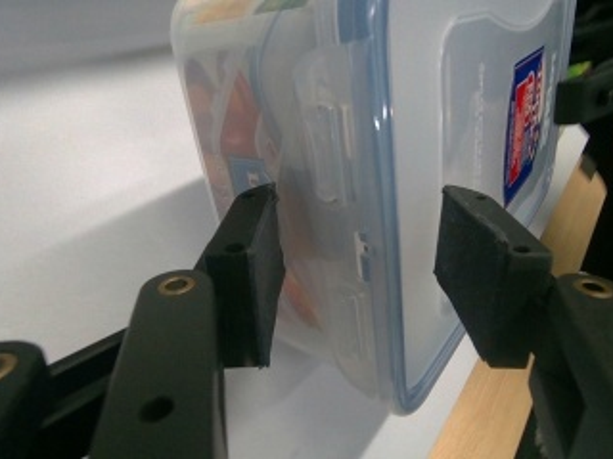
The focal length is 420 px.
Determine the distance from the spot at (401, 408) to the spot at (320, 316). Give it in centimetres. Reply in plain English.

roughly 3.8 cm

How far back from the spot at (420, 171) is the spot at (567, 165) along the optical axis in centimetres? Reply in plain English.

28.2 cm.

Estimate depth: the spot at (50, 293). Give it in centimetres. Reply in plain English.

I'd say 13.1 cm.

How long would a straight line from the spot at (50, 293) to the spot at (567, 165) be in centimetres? Reply in plain English.

Just about 43.6 cm.

Do you think the spot at (401, 408) or the spot at (347, 192) is closer to the camera? Reply in plain English.

Closer: the spot at (347, 192)

Tell me how far into the scene the spot at (320, 316) sits, measured from the camera. Give it in centimetres. Reply in plain English.

I'd say 14.0 cm.

Could you check if the spot at (261, 437) is closer to the camera than 30 cm? Answer yes or no.

yes

Compute the norm of the vector from the spot at (420, 171) to the spot at (347, 192). Give it in centimetres. Reply in plain English.

I'd say 2.4 cm.

